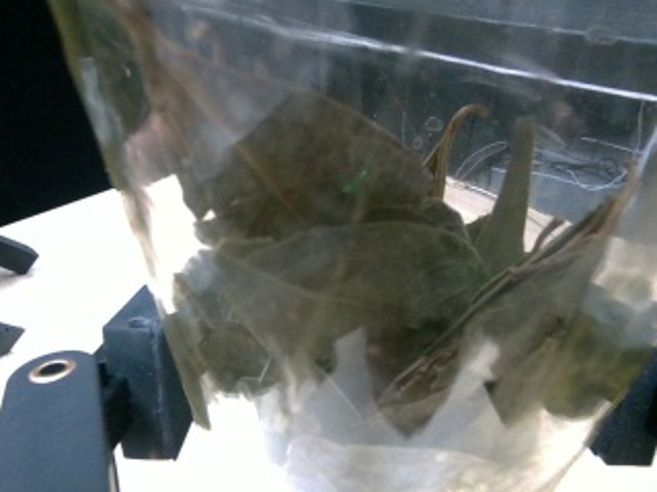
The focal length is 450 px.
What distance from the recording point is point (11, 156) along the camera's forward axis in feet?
3.358

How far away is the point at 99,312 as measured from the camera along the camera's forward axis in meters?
0.339

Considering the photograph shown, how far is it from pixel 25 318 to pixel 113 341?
12.88 inches

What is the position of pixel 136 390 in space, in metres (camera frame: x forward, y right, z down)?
(0.073, -0.031, 0.024)

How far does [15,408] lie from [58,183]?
4.132ft

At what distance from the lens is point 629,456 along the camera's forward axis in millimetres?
76

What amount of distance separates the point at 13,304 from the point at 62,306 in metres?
0.039

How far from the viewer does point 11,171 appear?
103.7cm

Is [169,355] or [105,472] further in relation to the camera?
[169,355]

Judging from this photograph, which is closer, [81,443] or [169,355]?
[81,443]

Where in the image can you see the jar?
(387, 255)

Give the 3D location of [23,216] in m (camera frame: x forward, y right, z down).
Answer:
(1.100, -0.755, -0.074)

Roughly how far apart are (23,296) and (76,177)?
0.924 metres

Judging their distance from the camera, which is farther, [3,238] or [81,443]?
[3,238]

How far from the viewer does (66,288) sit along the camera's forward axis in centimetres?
36.1

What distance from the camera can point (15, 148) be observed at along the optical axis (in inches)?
40.32

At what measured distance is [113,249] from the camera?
40.5 centimetres

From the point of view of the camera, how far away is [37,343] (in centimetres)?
31.3
